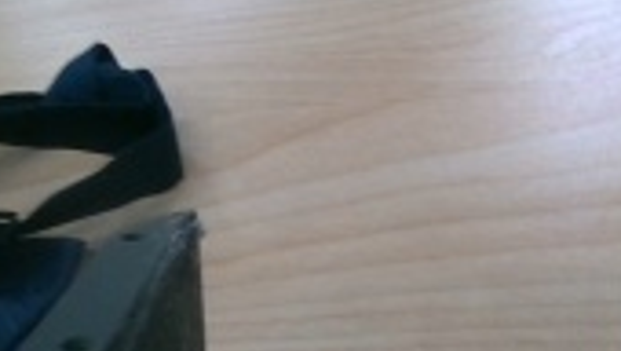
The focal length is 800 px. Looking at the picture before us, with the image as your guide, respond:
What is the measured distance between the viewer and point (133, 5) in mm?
278

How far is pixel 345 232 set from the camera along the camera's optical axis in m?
0.179

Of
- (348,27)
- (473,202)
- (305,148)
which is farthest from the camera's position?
(348,27)

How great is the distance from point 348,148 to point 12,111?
85 millimetres

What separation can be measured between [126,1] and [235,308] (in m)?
0.150

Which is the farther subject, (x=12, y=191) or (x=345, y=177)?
(x=12, y=191)

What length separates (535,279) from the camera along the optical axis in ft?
0.513

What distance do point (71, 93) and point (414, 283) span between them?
0.114m

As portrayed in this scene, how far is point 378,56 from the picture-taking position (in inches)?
8.83

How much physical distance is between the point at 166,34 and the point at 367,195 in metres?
0.106

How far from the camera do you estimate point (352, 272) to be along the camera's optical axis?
6.68 inches

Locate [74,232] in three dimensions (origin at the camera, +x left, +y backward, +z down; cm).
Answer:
(5.7, -19.6, 1.4)

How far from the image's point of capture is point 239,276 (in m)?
0.177

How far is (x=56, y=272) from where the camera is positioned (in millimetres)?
176

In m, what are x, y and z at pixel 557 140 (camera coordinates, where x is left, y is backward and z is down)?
(-0.058, -0.183, -0.008)

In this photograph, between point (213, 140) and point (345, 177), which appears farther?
point (213, 140)

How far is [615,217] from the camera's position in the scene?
6.41 inches

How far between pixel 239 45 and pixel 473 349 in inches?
5.16

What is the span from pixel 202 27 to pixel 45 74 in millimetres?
52

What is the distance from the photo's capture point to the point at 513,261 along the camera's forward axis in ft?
0.529

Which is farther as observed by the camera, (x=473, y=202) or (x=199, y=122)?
(x=199, y=122)

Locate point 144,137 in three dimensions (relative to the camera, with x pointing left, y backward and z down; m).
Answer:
(0.042, -0.207, -0.009)

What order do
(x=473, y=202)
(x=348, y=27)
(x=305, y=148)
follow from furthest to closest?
(x=348, y=27), (x=305, y=148), (x=473, y=202)
